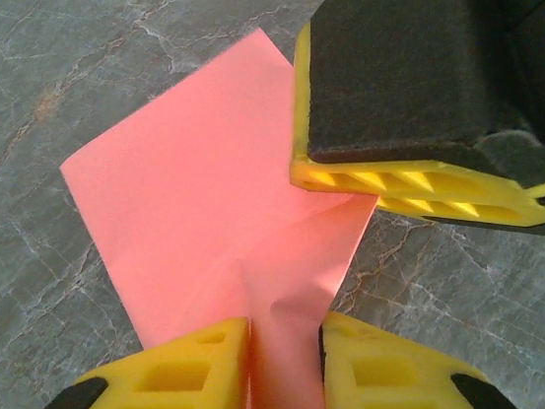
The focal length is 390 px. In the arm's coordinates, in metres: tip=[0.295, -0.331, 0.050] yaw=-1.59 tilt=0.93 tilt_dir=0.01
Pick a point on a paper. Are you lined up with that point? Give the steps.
Paper: at (203, 233)
Going straight down, the gripper lands at: (288, 338)
Gap right in the image ≈ -0.032 m
Gap up in the image ≈ 0.039 m
Image right, in the arm's axes = (cos(yaw), sin(yaw)) = (cos(-1.59), sin(-1.59)) = (-0.019, -1.000)
Image up, in the arm's axes = (-sin(yaw), cos(yaw)) = (1.000, -0.019)
Move = gap right × image right + gap up × image up = -0.032 × (-0.019, -1.000) + 0.039 × (1.000, -0.019) = (0.040, 0.031) m
Target = tip + move = (0.295, -0.331) + (0.040, 0.031) = (0.335, -0.300) m
Length of the move = √(0.040² + 0.031²) = 0.051 m
Lined up (within 0.02 m)? 0.051 ≥ 0.02, so no
